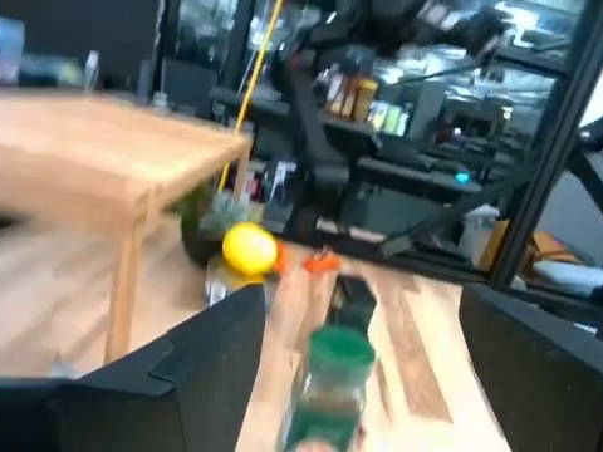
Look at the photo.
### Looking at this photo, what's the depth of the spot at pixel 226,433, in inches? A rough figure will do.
The depth is 3 inches.

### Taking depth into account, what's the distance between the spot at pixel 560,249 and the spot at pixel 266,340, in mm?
It comes to 1258 millimeters.

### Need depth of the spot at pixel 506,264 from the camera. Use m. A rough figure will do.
I'd estimate 0.70 meters.

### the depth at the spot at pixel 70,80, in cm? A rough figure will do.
It's roughly 203 centimeters from the lens.

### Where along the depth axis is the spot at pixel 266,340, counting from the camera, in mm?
That's 435 millimeters.

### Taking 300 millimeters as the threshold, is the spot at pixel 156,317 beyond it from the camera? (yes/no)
Yes

